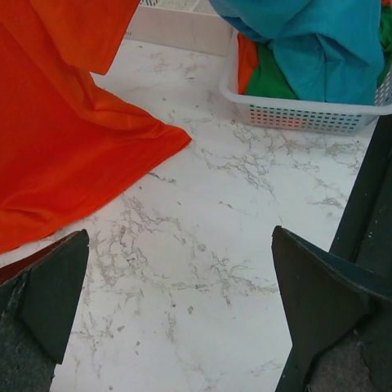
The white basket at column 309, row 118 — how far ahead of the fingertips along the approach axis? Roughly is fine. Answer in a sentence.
The along-axis distance from the fingertips to the white basket at column 309, row 118 works out to 0.33 meters.
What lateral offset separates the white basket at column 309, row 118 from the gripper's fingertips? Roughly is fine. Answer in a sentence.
The left-right offset of the white basket at column 309, row 118 with respect to the end effector is 0.20 meters to the right.
